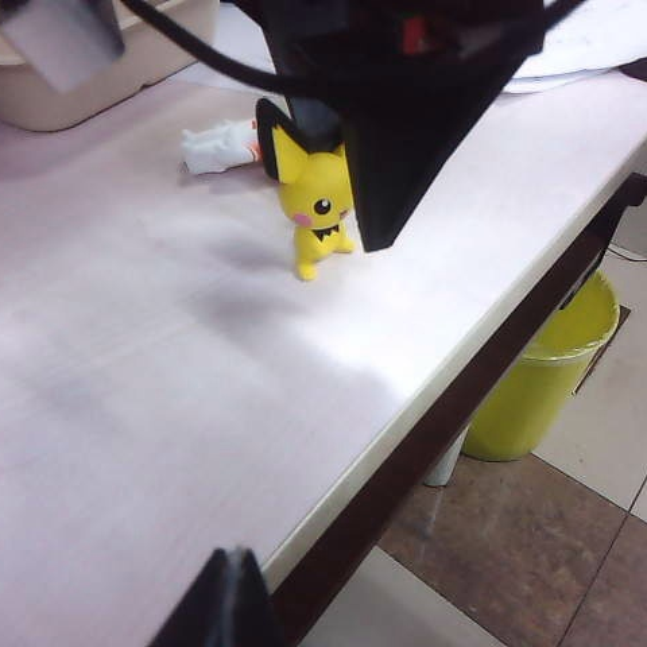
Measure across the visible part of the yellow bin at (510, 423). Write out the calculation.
Actual size ≈ 32.9 cm
Edges: (483, 458), (612, 290)
Size in pixels = √((612 - 483)² + (458 - 290)²) = 212 px
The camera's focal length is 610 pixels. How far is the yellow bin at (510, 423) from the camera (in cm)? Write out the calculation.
Distance = focal length × actual size / size in pixels = 610 × 32.9 / 212 = 94.7 cm
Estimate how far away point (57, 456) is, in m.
0.201
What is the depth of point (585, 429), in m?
1.031
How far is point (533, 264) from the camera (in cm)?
26.2
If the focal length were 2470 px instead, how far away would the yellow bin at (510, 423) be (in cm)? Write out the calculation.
Distance = focal length × actual size / size in pixels = 2470 × 32.9 / 212 = 383.3 cm
